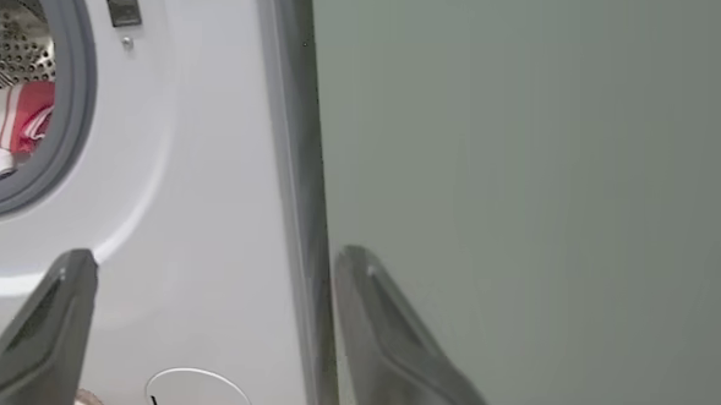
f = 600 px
Is it the case that the point at 280,116 lies farther from the camera than the point at 135,332? (yes/no) no
Say the depth of the pale green cabinet doors near 628,71. Measure in m. No need to be exact. 0.45 metres
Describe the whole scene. A white front-loading washing machine stands on the left with its round opening partly in view and some red and white fabric inside. A plain pale grey-green surface fills the right side, with a narrow dark gap between the two. Two grey gripper fingers reach in from the bottom of the photo.
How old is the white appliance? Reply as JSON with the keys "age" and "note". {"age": null, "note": "The photo can't show how old the appliance is."}
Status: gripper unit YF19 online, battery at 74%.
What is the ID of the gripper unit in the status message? The gripper unit's ID is YF19.
Are the camera and the point at 201,196 separated by more than 1 metre? (yes/no) no
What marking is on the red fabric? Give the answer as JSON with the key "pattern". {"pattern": "white stripes"}
Camera-to-point at 713,368 range (m)? No need to be exact. 0.59 metres
